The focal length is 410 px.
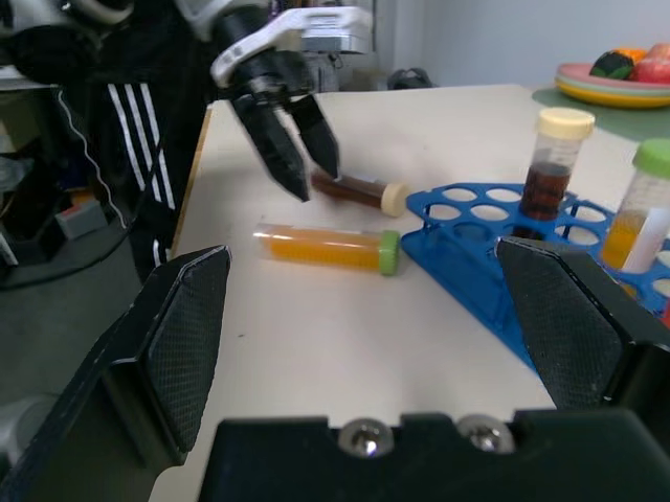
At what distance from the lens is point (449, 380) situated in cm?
23.8

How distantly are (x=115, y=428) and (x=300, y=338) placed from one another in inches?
8.22

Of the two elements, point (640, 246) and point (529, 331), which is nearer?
point (529, 331)

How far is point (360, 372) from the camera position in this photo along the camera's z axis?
24.3 cm

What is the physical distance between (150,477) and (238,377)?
18.1cm

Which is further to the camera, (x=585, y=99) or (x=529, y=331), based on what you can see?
(x=585, y=99)

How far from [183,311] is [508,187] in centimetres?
32.7

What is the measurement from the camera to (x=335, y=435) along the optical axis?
0.049m

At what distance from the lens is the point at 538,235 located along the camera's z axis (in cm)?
29.0

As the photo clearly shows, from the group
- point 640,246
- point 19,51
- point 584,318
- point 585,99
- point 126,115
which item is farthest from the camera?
point 126,115

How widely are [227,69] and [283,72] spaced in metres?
0.040

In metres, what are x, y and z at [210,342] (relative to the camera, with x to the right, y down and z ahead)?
(-0.025, 0.019, 0.085)

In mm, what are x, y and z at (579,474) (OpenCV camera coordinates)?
(26, 23, 42)

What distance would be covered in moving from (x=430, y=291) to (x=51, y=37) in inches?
13.45

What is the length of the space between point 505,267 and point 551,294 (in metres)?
0.021

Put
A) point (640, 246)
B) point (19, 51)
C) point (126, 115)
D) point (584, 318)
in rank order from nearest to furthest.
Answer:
point (584, 318) → point (640, 246) → point (19, 51) → point (126, 115)

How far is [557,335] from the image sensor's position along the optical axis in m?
0.077

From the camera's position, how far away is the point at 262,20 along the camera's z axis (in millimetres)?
299

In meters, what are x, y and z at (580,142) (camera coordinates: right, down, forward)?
(0.162, -0.070, 0.266)

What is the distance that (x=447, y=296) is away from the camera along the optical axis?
11.62 inches

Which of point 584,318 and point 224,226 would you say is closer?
point 584,318

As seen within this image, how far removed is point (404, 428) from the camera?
49 millimetres

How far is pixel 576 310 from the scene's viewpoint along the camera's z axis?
0.072m
